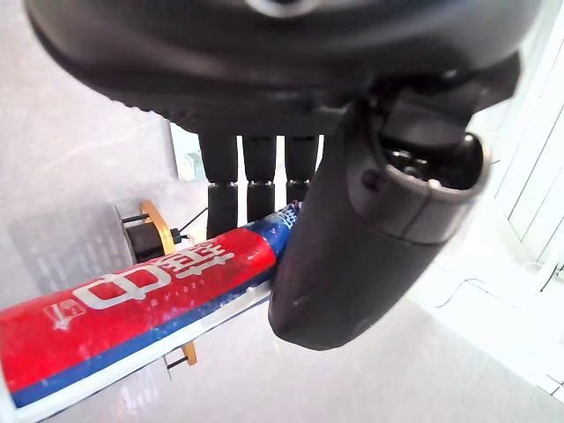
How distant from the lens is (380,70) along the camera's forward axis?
0.149ft

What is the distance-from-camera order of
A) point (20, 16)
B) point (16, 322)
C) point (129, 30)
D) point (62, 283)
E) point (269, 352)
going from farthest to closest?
point (269, 352)
point (62, 283)
point (20, 16)
point (16, 322)
point (129, 30)

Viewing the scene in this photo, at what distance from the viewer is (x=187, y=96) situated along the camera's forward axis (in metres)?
0.052

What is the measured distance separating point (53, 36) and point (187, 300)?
64mm

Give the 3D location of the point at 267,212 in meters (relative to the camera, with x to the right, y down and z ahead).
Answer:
(-0.008, -0.005, 0.142)

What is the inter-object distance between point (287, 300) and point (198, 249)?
37mm

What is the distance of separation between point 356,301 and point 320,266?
0.043ft

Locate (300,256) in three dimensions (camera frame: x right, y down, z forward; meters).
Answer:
(0.005, 0.009, 0.071)

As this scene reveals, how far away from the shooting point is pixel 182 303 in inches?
2.98

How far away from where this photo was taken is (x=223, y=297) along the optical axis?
82 millimetres

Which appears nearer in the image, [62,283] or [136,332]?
[136,332]

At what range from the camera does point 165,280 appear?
7.8cm

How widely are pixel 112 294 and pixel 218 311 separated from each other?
1.13 inches

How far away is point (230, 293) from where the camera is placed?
0.084 m

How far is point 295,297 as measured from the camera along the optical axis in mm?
76

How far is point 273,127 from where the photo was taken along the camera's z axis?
0.066m

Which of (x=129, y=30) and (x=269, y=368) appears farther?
(x=269, y=368)

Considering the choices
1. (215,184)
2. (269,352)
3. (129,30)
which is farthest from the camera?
(269,352)

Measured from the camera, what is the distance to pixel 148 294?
7.3cm

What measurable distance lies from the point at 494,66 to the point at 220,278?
81mm

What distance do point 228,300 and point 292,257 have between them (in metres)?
0.026

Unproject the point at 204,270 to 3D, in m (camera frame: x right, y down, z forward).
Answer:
(-0.025, 0.016, 0.084)

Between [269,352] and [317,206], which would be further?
[269,352]
